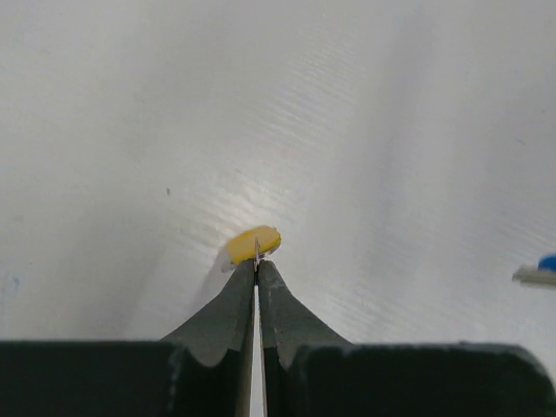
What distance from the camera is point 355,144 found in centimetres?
22.7

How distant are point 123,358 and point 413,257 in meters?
0.207

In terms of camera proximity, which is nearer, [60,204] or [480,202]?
[60,204]

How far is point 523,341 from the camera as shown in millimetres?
226

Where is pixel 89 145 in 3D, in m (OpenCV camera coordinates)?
(-0.091, -0.030, 0.195)

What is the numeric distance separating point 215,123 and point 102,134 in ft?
0.183

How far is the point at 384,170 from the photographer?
8.95 inches

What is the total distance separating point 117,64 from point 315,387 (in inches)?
8.37

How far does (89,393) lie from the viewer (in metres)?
0.030

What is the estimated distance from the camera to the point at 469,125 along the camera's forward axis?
24.6 cm

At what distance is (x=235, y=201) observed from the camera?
205 mm

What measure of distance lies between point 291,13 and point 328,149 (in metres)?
0.083

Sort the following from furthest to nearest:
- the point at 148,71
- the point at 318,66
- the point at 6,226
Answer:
1. the point at 318,66
2. the point at 148,71
3. the point at 6,226

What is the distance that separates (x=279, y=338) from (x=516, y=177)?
0.730 ft

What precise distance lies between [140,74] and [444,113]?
171 mm

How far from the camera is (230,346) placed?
0.074 m

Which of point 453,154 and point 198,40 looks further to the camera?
point 453,154

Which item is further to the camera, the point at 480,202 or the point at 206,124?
the point at 480,202

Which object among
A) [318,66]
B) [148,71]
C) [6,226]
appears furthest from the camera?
[318,66]

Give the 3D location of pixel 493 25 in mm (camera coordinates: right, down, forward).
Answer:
(136, -115, 266)

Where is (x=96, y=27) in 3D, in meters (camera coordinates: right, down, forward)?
(-0.093, -0.093, 0.208)

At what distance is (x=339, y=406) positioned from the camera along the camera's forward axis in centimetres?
3.0

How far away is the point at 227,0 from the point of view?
228 millimetres
